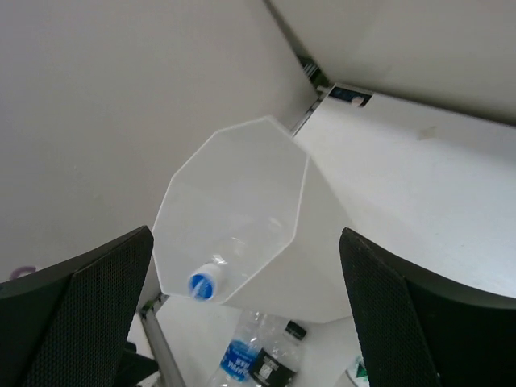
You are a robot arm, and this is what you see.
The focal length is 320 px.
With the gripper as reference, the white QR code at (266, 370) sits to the right.
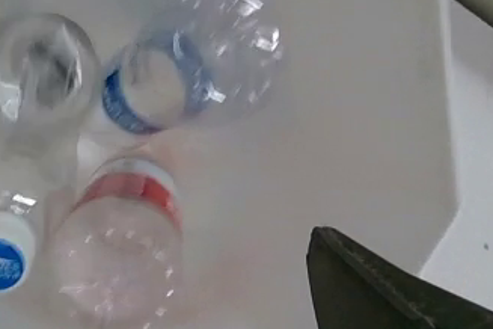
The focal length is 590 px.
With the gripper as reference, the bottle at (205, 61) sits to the right.
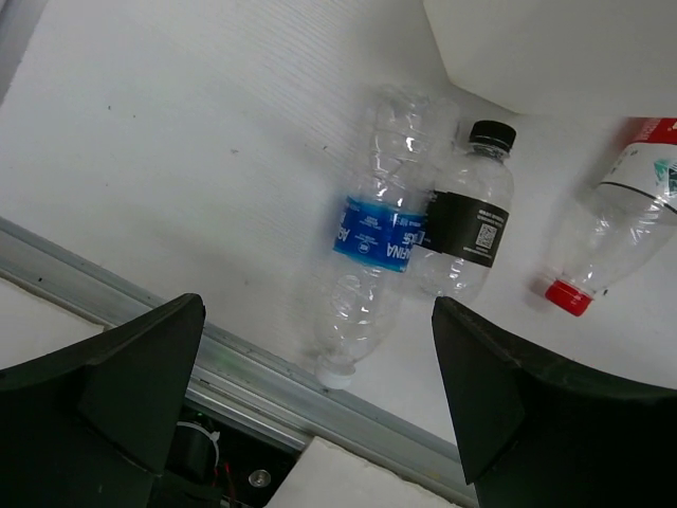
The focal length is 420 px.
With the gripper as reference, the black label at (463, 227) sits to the right.
